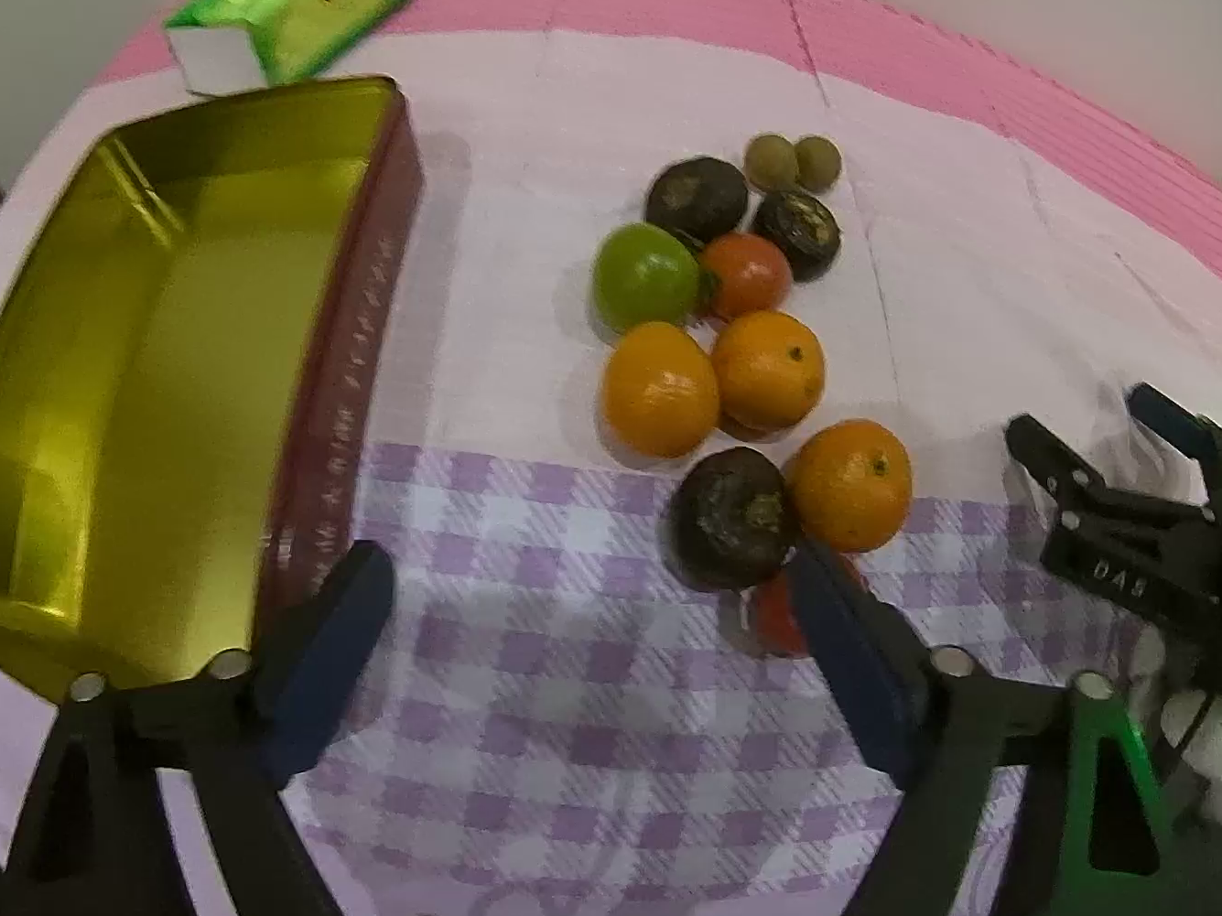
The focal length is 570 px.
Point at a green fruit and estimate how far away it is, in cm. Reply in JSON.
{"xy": [647, 278], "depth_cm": 17.3}
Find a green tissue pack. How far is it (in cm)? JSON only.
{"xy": [304, 1], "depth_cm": 21.8}
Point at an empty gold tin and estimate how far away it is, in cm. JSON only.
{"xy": [139, 367], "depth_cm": 18.3}
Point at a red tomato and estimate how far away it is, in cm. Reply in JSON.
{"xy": [745, 275], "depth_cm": 18.2}
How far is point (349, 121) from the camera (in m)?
0.201
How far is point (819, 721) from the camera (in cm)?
14.7
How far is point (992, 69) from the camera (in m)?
0.313
